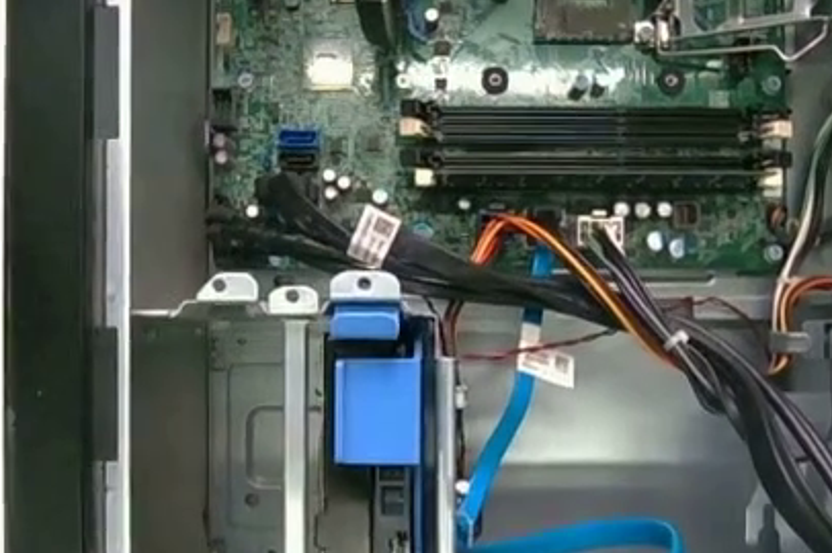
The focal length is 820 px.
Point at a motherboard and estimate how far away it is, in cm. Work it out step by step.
Pixel: (470, 5)
Edge pixels: (214, 40), (776, 44)
Span in pixels = sqrt((776 - 214)^2 + (44 - 40)^2) = 562 px
Physical span ≈ 23.5 cm
Distance from the camera = focal length * physical span / span in pixels = 820 * 23.5 / 562 = 34.3 cm
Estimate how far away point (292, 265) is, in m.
0.340
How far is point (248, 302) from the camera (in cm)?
20.2
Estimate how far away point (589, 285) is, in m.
0.293
